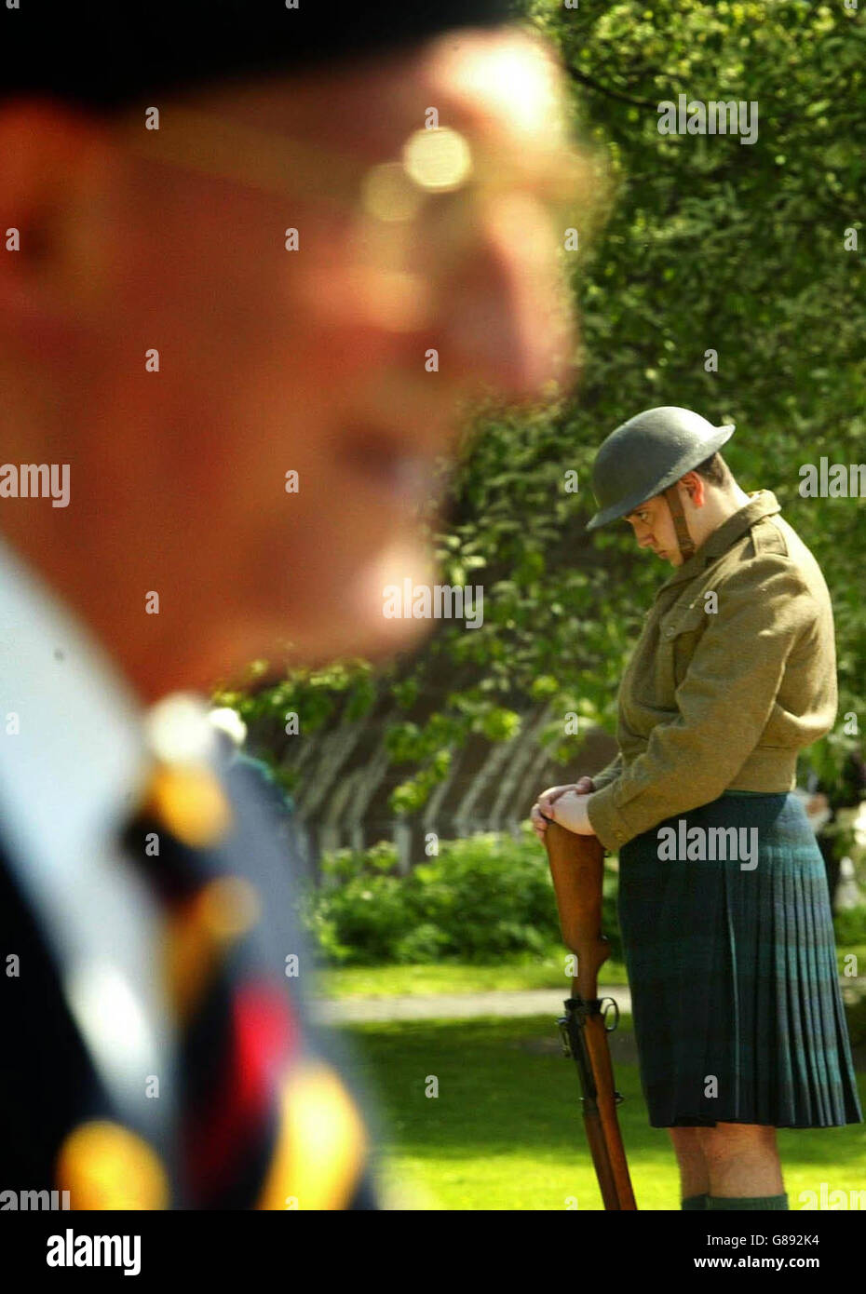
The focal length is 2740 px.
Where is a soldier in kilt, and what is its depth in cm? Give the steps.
Location: (720, 815)
Edges: (694, 413), (746, 1203)
Apparent span = √((746 − 694)² + (1203 − 413)²) = 792 px
Real span ≈ 140.8 cm
Distance = focal length × real span / apparent span = 2740 × 140.8 / 792 = 487.1 cm
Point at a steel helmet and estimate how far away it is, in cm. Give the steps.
Location: (650, 458)
Edges: (587, 526), (704, 418)
Apparent span = √((704 − 587)² + (526 − 418)²) = 159 px
Real span ≈ 28.8 cm
Distance = focal length × real span / apparent span = 2740 × 28.8 / 159 = 496.3 cm
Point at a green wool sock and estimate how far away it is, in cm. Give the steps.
Location: (747, 1203)
Edges: (707, 1203), (787, 1203)
Apparent span = 787 − 707 = 80 px
Real span ≈ 14.1 cm
Distance = focal length × real span / apparent span = 2740 × 14.1 / 80 = 482.9 cm
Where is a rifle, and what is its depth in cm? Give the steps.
Location: (587, 1004)
Edges: (556, 822), (614, 1206)
Apparent span = √((614 − 556)² + (1206 − 822)²) = 388 px
Real span ≈ 69.3 cm
Distance = focal length × real span / apparent span = 2740 × 69.3 / 388 = 489.4 cm
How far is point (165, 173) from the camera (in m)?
2.35
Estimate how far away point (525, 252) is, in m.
2.42
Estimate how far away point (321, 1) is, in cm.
250.1
